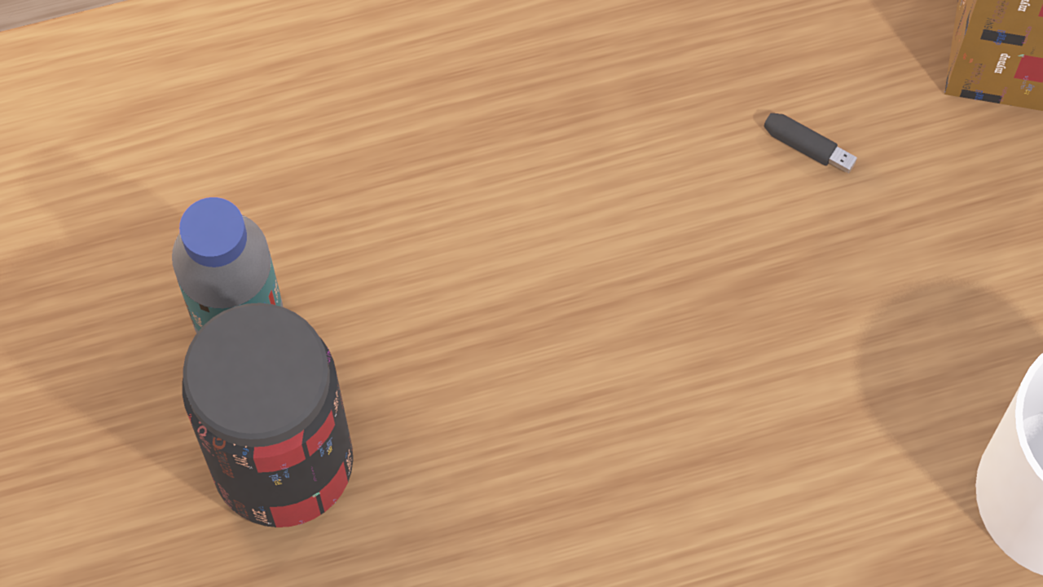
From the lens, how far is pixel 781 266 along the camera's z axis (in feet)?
4.149

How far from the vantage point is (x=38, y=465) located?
1227mm

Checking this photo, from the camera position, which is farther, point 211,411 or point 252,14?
point 252,14

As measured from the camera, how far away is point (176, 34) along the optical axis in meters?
1.315

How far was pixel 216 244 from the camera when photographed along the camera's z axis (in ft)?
3.773

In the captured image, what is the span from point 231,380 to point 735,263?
0.294 metres

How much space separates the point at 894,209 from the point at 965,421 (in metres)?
0.118

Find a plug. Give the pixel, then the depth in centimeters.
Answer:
[808, 142], 127.7 centimeters

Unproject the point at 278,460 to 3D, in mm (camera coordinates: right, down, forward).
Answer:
(-109, 75, 1114)

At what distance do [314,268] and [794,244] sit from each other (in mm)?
245

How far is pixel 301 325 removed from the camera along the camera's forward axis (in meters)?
1.110

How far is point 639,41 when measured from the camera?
1.313 meters

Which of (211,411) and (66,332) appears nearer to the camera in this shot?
(211,411)

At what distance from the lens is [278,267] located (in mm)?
1265

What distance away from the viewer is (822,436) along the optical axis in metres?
1.231

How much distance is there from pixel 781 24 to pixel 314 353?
0.355 metres

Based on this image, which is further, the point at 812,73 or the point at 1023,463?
the point at 812,73

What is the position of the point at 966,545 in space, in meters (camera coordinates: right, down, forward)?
(0.216, 0.123, 1.210)
